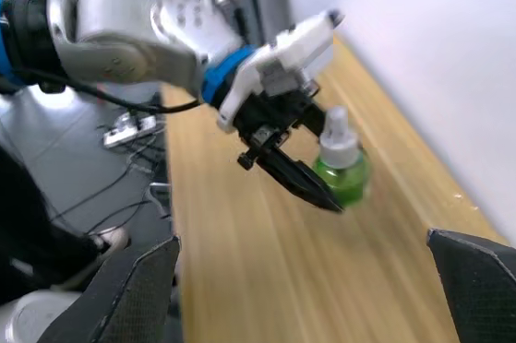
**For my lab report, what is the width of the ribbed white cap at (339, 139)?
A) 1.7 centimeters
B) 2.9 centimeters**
B

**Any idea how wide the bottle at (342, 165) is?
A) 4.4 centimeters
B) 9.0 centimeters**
A

